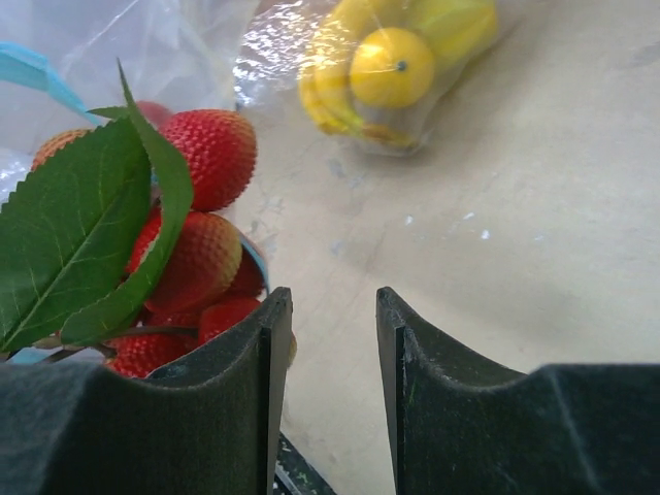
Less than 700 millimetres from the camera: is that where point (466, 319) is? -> yes
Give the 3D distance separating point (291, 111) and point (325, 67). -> 227 millimetres
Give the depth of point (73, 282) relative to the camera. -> 118 millimetres
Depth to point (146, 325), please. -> 142 millimetres
